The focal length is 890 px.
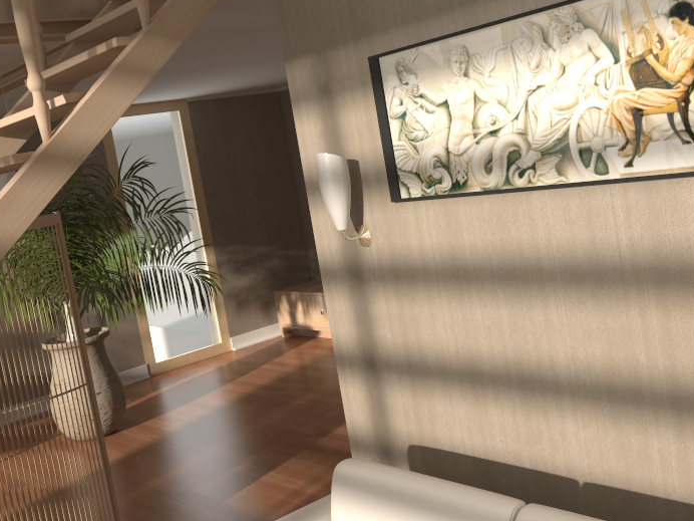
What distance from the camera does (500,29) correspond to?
2.50 meters

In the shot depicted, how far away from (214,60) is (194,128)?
2.62m

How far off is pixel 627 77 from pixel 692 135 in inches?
8.8

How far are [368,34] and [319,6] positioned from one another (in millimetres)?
268

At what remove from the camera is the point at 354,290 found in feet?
10.7

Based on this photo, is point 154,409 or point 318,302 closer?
point 154,409

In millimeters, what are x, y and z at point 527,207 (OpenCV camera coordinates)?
(521, -154, 2582)

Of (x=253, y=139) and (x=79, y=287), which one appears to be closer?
(x=79, y=287)

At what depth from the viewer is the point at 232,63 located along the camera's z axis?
600cm

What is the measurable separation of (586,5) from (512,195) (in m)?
0.58

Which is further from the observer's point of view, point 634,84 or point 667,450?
point 667,450

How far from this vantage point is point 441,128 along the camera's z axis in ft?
9.02

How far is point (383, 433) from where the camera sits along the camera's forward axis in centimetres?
331

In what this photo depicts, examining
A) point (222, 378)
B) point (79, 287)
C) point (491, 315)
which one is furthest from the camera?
point (222, 378)

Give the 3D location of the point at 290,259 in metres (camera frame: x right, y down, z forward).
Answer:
(-0.57, -0.01, 8.91)

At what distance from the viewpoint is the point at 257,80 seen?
24.9 feet

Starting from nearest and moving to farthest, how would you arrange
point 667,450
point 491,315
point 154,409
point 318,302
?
point 667,450
point 491,315
point 154,409
point 318,302

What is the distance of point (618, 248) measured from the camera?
238 centimetres

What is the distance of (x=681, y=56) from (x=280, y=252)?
688 centimetres

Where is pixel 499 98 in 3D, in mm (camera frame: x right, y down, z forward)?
(440, -465, 2554)

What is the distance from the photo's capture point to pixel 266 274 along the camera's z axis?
8.73 m

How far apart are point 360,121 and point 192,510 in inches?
99.5

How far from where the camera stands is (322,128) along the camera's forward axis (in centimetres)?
321
